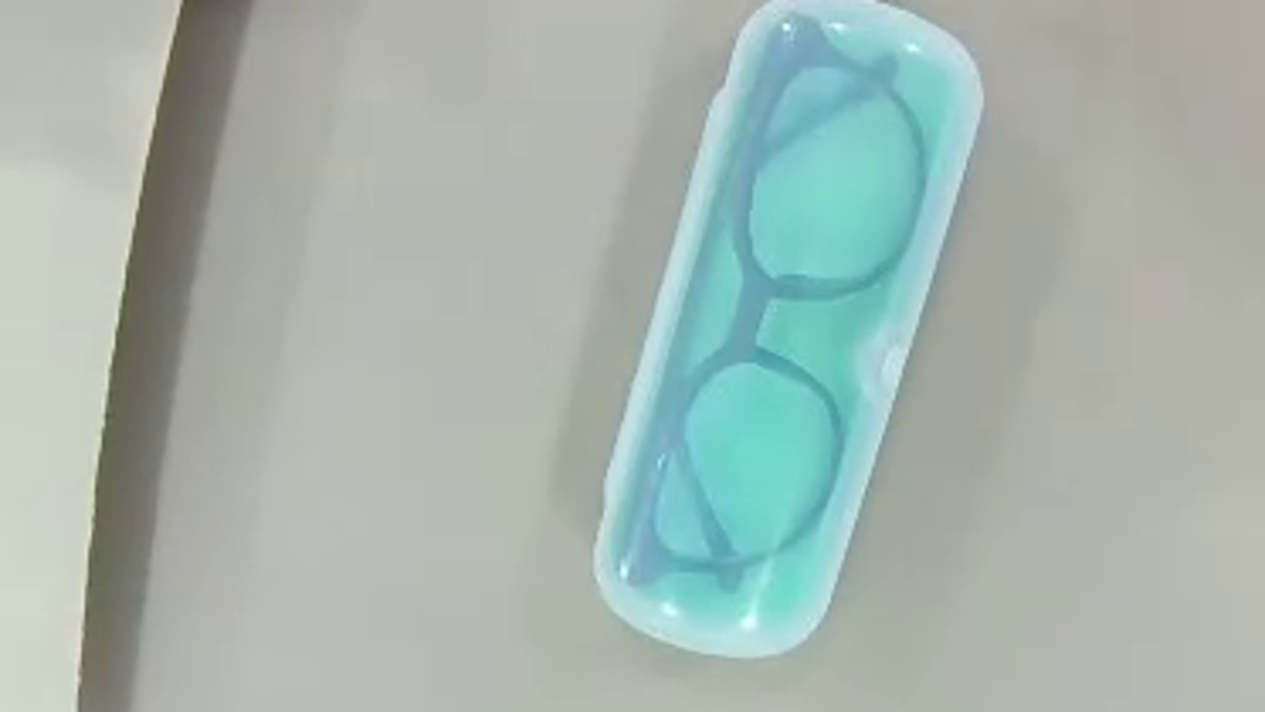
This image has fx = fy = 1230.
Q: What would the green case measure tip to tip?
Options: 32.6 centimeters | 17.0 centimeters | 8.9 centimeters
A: 17.0 centimeters
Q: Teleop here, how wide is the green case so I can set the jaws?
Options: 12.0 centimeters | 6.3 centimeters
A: 6.3 centimeters
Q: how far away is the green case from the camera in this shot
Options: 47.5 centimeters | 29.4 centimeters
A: 29.4 centimeters
